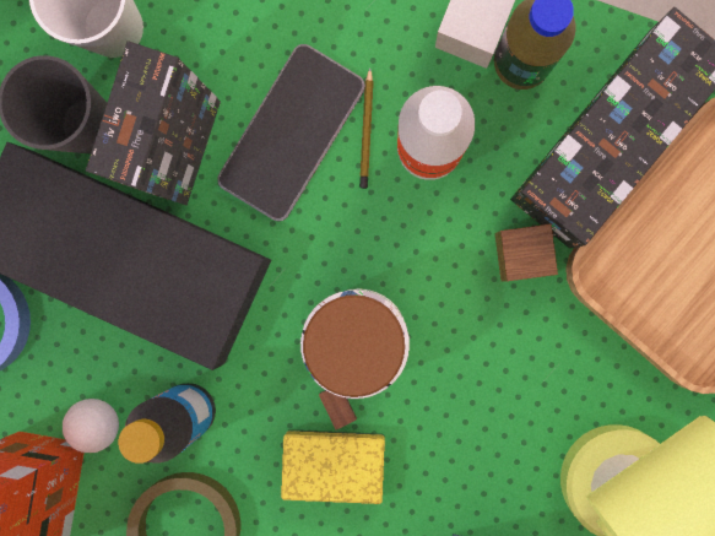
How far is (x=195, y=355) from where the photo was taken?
0.732 m

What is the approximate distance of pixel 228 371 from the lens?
2.576 feet

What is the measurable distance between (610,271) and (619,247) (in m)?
0.023

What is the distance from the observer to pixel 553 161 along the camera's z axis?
0.708 metres

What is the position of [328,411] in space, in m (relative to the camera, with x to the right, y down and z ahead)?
(-0.026, 0.127, 0.769)

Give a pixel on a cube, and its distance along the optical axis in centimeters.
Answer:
[474, 22], 73.1 centimeters

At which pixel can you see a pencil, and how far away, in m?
[366, 131], 0.776 m

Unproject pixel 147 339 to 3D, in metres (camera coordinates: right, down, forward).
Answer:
(-0.175, 0.060, 0.734)

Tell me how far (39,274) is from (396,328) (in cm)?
30.5

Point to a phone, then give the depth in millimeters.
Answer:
(291, 133), 777 millimeters

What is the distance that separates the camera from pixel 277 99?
2.552 feet

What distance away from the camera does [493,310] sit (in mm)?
776

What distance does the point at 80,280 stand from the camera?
0.736m

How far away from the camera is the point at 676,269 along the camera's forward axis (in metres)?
0.767

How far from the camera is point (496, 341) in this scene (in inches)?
30.55

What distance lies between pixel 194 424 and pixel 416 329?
0.212 m
